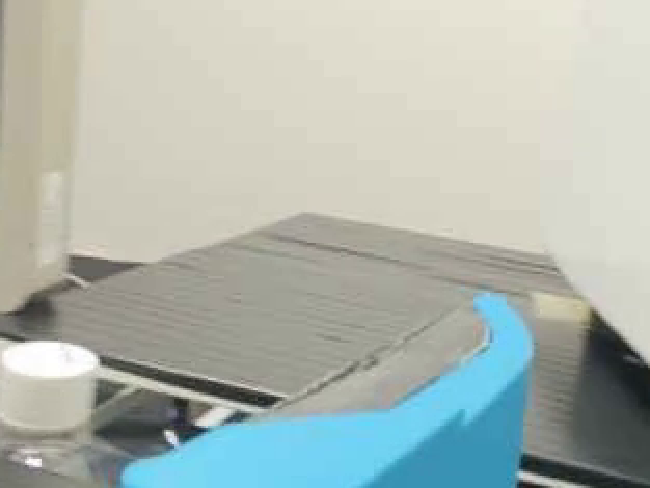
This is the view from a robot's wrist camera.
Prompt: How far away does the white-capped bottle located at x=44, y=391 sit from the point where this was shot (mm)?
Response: 413 mm

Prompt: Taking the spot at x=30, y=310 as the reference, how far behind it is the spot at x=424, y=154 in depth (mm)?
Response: 619 mm

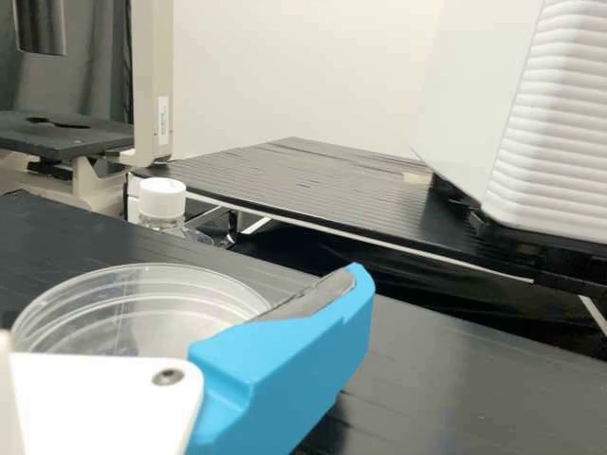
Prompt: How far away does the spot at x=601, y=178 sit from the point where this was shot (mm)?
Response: 269 mm

